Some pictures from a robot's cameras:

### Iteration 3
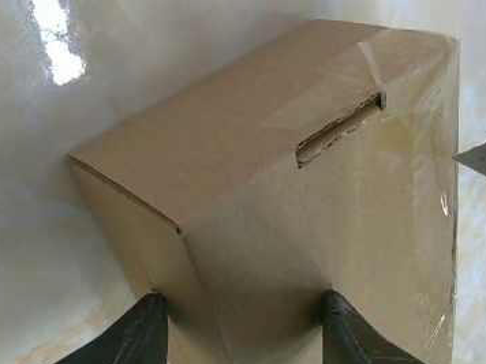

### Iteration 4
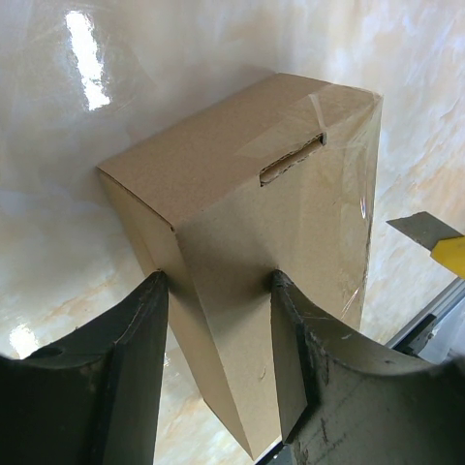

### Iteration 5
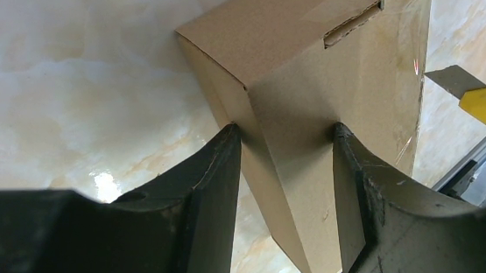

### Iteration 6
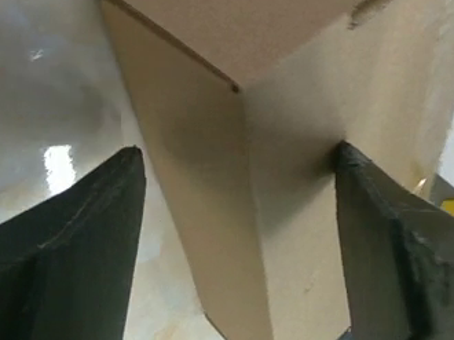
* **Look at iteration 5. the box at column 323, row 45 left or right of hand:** Right
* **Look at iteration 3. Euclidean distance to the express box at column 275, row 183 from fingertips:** 5.0 centimetres
